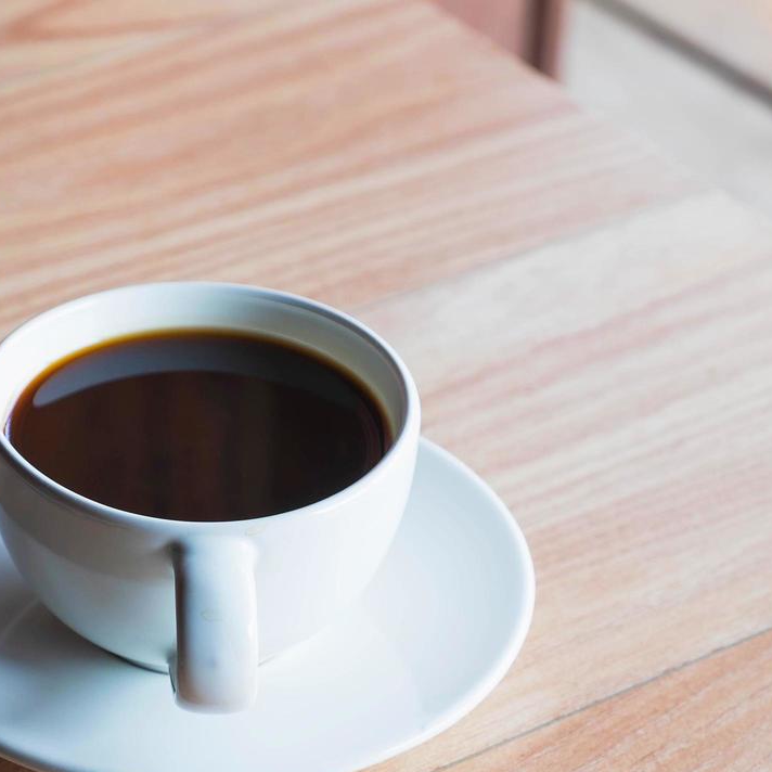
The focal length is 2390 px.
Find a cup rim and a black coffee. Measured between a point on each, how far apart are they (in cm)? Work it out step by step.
Cup rim: at (202, 526), depth ≈ 45.8 cm
Black coffee: at (200, 426), depth ≈ 51.8 cm
Difference in the image plane ≈ 2.2 cm
Depth difference = 51.8 - 45.8 = 6.0 cm
Straight-line distance = sqrt(difference in the image plane^2 + depth difference^2) = sqrt(2.2^2 + 6.0^2) = 6.4 cm
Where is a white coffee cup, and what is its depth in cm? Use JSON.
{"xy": [190, 563], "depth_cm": 45.9}
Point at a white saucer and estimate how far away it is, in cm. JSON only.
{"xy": [132, 708], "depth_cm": 49.1}
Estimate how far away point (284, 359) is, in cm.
52.6
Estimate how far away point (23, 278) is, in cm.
65.9
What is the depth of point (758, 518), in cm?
55.5
